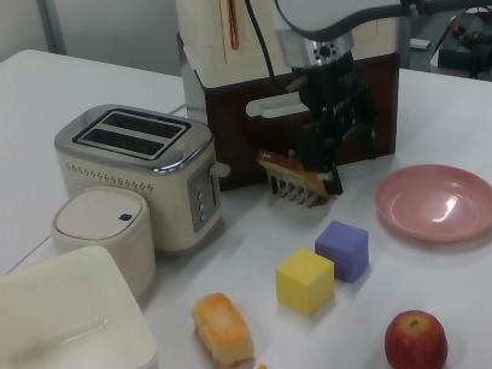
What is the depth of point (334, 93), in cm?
86.6
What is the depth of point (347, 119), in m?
0.913
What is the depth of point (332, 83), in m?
0.862
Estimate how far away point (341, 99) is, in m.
0.870
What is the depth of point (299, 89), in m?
0.890
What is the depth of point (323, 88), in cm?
86.5
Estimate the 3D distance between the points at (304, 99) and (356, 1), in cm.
22.2
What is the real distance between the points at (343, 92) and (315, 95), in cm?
3.3
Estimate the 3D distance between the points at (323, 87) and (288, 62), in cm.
5.1
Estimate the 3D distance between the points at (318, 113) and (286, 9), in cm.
19.5
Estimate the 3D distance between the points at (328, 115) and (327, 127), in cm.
1.5
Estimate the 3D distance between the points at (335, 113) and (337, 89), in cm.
4.0
